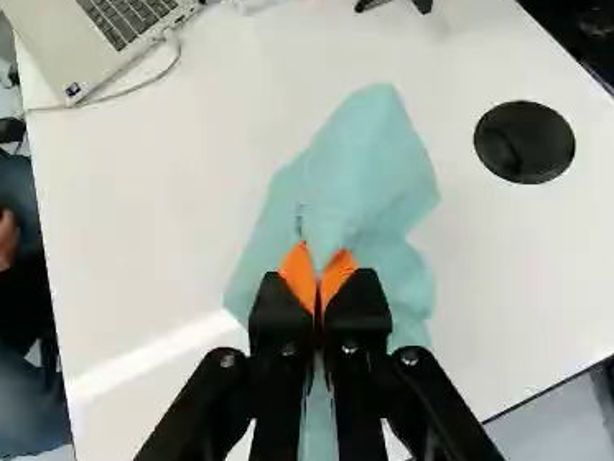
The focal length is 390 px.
What's the distance to the round black cover at pixel (x=525, y=144) from the camera position? Reply in plain English.
=> The depth of the round black cover at pixel (x=525, y=144) is 37.2 centimeters.
What's the distance to the surface at (x=213, y=203) from the camera position? Reply in plain English.
=> The depth of the surface at (x=213, y=203) is 42.0 centimeters.
What's the distance to the white desk at pixel (x=160, y=158) from the camera position? Reply in plain English.
=> The depth of the white desk at pixel (x=160, y=158) is 44.9 centimeters.
What's the distance to the surface at (x=198, y=211) from the camera position? Reply in plain English.
=> The depth of the surface at (x=198, y=211) is 42.1 centimeters.
